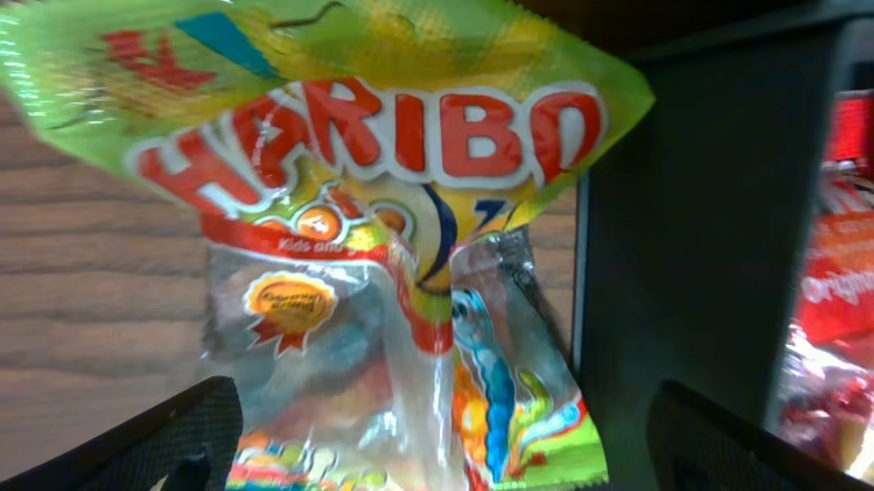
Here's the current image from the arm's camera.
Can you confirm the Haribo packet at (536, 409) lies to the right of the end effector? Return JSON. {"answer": true}
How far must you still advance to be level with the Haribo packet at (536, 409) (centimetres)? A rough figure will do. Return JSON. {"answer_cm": 3}
